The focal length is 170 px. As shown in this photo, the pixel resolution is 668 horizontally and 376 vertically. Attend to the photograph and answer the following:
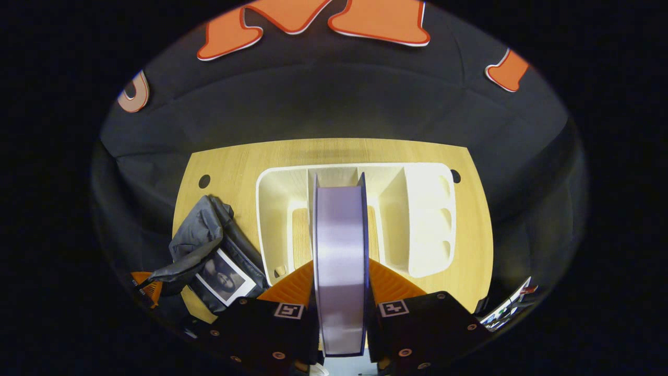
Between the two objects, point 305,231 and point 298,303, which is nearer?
point 298,303

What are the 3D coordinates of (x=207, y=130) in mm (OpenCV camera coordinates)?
(-382, -210, 360)

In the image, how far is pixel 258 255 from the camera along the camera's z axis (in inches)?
14.33

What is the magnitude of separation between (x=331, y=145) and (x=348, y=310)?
0.487m

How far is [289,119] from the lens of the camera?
14.64 inches

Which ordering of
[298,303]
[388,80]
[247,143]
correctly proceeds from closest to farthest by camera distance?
[298,303] → [388,80] → [247,143]

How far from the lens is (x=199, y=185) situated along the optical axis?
46.4cm

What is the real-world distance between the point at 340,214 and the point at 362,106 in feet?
1.072

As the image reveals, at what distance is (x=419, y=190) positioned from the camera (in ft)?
0.880

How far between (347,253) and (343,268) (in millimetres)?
12

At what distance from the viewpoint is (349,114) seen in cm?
36.3

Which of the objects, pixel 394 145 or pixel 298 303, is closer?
pixel 298 303

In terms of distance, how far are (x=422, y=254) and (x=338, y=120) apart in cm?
39.0

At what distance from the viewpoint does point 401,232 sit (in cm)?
28.8

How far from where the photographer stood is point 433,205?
0.847 ft

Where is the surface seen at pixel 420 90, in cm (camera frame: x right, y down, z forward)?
(17.7, -23.9, 25.0)

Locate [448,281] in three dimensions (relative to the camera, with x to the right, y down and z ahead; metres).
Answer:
(0.346, 0.310, 0.351)

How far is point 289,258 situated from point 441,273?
0.443 metres

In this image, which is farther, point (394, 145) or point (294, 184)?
point (394, 145)

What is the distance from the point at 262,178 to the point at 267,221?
9.1cm

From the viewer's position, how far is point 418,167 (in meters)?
0.265

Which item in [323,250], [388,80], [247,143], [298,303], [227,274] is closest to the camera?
[298,303]

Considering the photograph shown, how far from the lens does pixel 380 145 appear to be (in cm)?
49.9
